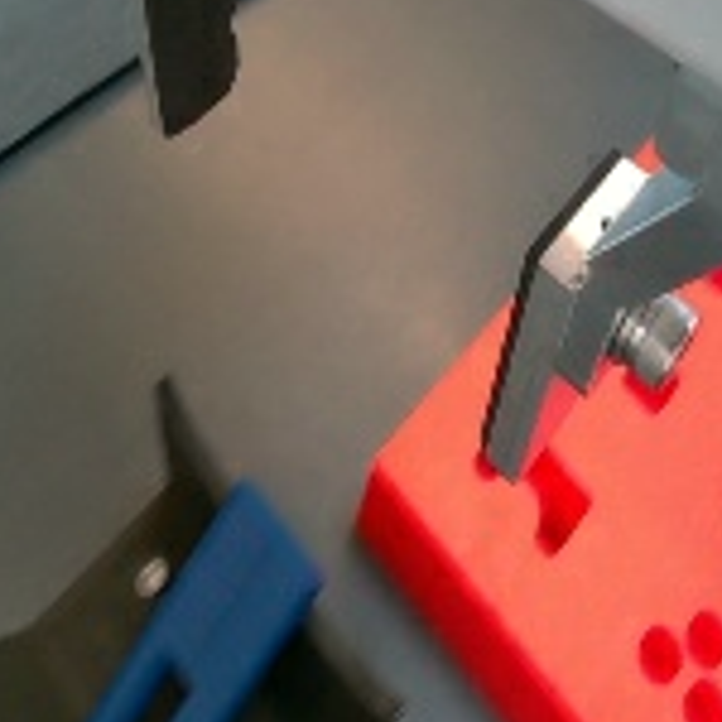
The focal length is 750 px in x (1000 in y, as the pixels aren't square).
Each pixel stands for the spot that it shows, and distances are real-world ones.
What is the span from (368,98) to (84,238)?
6.75 inches

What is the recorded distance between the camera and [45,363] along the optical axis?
13.44 inches

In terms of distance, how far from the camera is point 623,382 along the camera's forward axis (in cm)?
32.6

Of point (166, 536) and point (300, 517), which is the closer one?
point (166, 536)

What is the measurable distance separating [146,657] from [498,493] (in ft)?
0.460

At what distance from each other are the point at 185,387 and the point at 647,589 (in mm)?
207

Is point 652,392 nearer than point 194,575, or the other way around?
point 194,575

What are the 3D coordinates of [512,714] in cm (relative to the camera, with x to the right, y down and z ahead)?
(6.0, 10.7, 30.3)

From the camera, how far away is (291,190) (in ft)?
1.320

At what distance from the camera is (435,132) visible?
43.4 cm

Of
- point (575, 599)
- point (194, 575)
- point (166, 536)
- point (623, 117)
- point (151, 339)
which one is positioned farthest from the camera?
point (623, 117)

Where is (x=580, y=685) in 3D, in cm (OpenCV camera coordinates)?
(7.8, 8.7, 27.2)

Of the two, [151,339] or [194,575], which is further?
[151,339]

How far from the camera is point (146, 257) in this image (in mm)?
372

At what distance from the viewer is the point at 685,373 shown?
333 mm

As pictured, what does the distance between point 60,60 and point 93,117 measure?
0.090ft

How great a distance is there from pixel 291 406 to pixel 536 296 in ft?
0.814

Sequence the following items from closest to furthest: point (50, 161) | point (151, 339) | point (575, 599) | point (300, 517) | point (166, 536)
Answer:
point (575, 599), point (166, 536), point (300, 517), point (151, 339), point (50, 161)

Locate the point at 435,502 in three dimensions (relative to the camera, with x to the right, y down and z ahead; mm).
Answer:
(28, 41, 291)

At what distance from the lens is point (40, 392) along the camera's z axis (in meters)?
0.335

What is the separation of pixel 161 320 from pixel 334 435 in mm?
94

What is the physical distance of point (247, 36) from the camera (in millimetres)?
442

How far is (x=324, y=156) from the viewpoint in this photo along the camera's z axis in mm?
415
